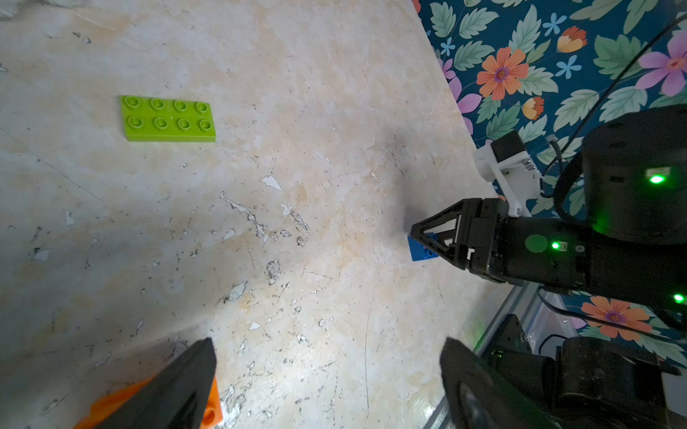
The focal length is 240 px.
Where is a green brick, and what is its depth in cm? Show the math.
Pixel: (158, 119)
Opposite edges: (168, 99), (168, 141)
Span in the image = 141 - 99 = 42 px
Real span ≈ 3.4 cm
Depth = focal length * real span / span in the image = 240 * 3.4 / 42 = 19.4 cm
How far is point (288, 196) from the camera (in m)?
0.250
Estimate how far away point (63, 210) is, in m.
0.161
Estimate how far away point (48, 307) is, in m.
0.147
